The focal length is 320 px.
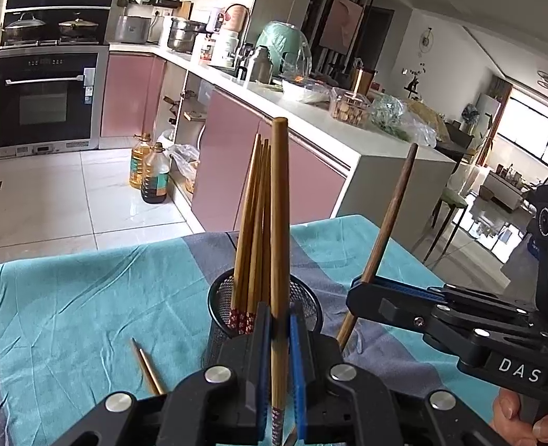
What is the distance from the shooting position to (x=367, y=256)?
50.0cm

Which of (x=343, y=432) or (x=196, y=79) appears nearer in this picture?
(x=343, y=432)

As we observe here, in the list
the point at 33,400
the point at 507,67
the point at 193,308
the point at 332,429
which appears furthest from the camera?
the point at 507,67

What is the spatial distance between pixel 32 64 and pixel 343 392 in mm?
2287

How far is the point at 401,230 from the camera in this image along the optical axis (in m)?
1.023

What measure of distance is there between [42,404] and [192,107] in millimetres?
1593

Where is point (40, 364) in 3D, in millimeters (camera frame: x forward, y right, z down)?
(208, -206, 123)

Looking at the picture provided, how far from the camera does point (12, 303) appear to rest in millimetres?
238

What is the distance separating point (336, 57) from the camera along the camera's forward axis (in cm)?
331.5

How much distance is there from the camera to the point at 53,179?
161.9cm

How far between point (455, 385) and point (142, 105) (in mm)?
2343

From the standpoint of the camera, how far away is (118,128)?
2.061 metres

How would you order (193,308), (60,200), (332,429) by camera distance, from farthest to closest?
(60,200) > (193,308) > (332,429)

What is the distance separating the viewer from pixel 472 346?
0.107m

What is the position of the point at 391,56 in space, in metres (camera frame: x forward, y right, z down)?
(3.723, 1.569, -2.240)

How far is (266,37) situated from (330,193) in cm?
113.0

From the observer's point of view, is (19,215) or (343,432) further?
(19,215)

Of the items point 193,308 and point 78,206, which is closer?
point 193,308

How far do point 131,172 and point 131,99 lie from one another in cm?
63.4

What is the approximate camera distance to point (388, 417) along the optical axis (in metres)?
0.058

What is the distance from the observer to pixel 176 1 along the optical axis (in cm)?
210.3

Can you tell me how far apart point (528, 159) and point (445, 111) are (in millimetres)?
1931

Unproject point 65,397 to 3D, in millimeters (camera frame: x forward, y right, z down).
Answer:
(196, -172, 143)
